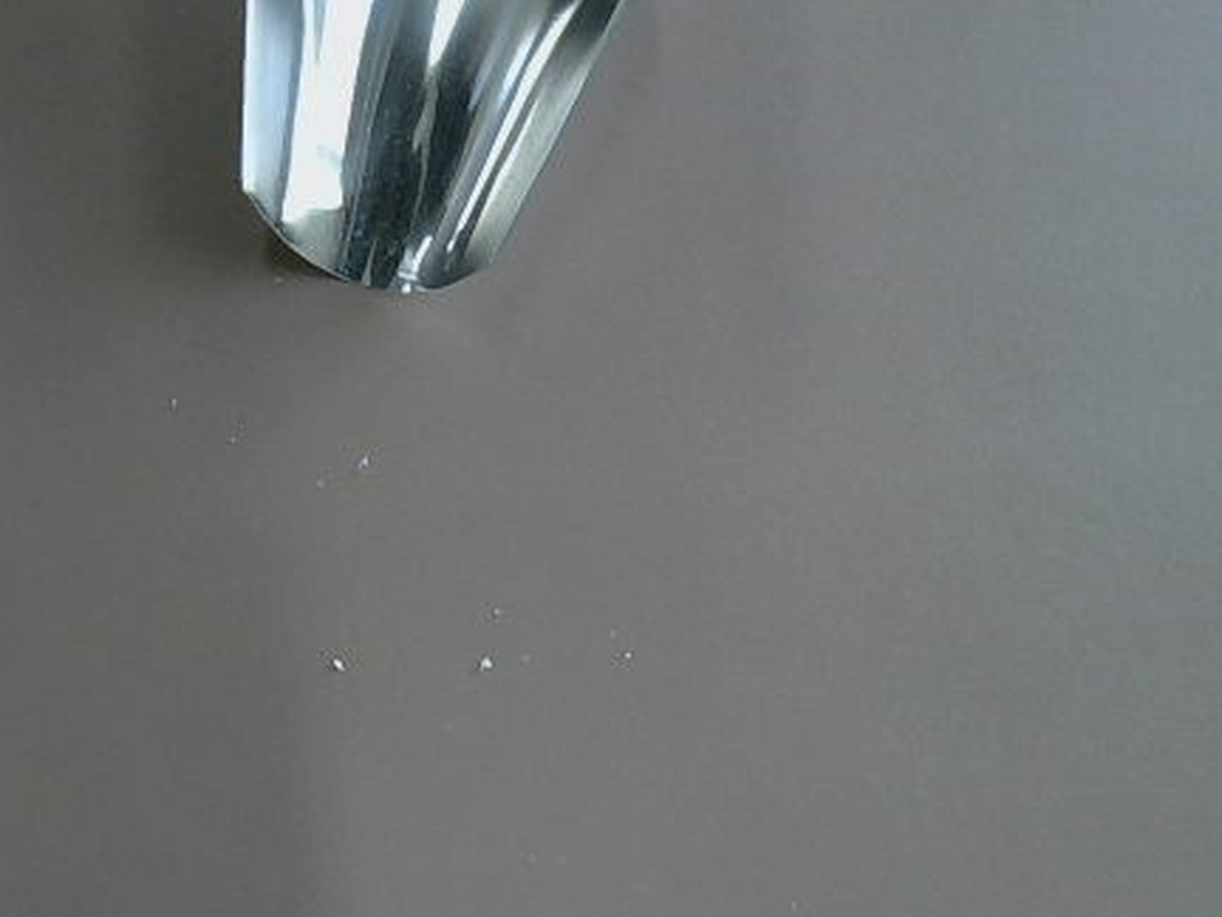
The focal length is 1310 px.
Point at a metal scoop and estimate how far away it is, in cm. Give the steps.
Location: (448, 18)
Endpoints: (243, 33), (600, 43)
Size in the image = sqrt((600 - 243)**2 + (43 - 33)**2) = 357 px
Physical size ~ 8.8 cm
Distance from the camera = focal length * physical size / size in the image = 1310 * 8.8 / 357 = 32.3 cm
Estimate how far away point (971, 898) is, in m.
0.346
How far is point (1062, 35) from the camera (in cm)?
34.6
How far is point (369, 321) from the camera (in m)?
0.353
